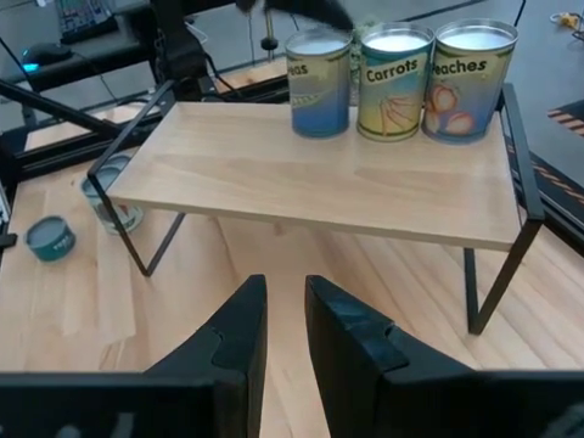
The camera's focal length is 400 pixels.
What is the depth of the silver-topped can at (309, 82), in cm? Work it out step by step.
True size ≈ 6.3 cm
Opposite edges: (288, 82), (348, 82)
Apparent size = 348 − 288 = 60 px
Distance = focal length × true size ÷ apparent size = 400 × 6.3 ÷ 60 = 42.0 cm
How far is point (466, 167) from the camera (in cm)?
37.5
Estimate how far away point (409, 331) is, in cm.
42.4
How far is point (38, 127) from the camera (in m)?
0.875
